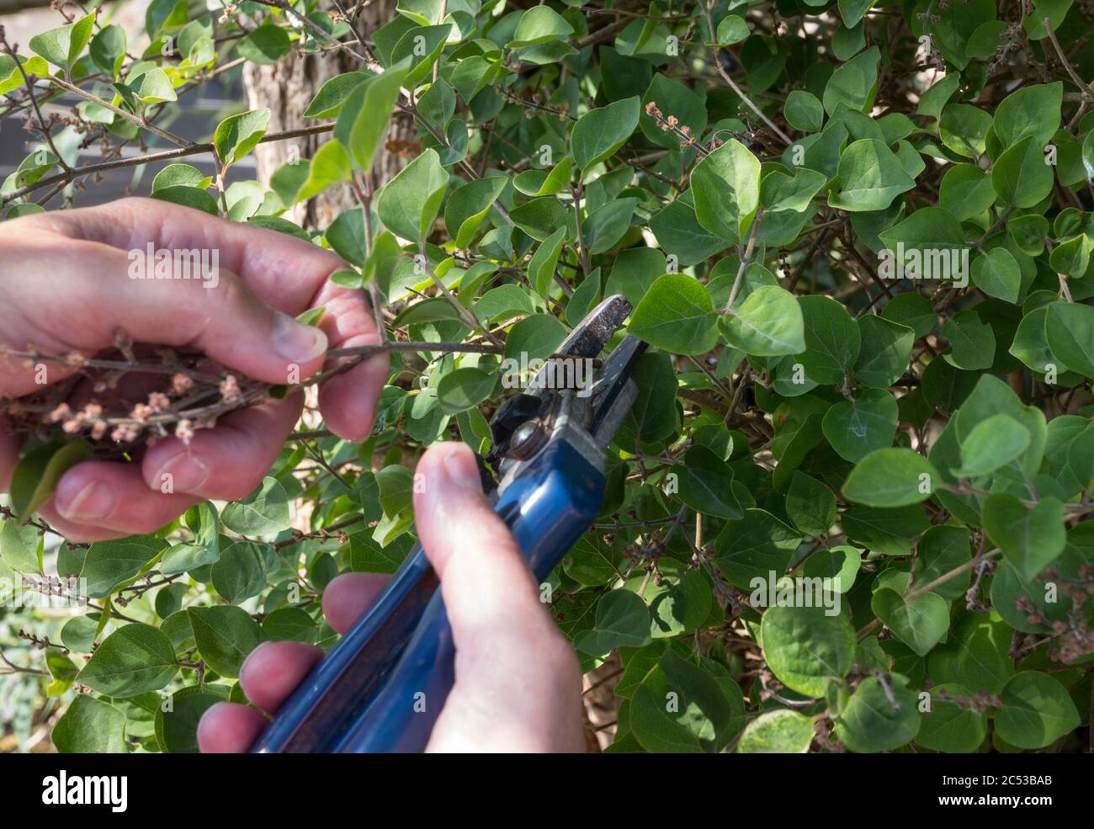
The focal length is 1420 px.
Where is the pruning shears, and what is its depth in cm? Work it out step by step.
Pixel: (540, 521)
Edges: (324, 751), (629, 304)
Size in the image = sqrt((629 - 324)^2 + (751 - 304)^2) = 541 px
True size: about 18.0 cm
Distance = focal length * true size / size in the image = 1420 * 18.0 / 541 = 47.2 cm
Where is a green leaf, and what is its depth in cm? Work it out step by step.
Pixel: (367, 114)
Edges: (349, 152), (404, 61)
Size in the image = sqrt((404 - 349)^2 + (152 - 61)^2) = 106 px
True size: about 3.0 cm
Distance = focal length * true size / size in the image = 1420 * 3.0 / 106 = 40.2 cm
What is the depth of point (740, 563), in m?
0.519
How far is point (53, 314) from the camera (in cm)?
47.0
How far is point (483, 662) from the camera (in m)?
0.433
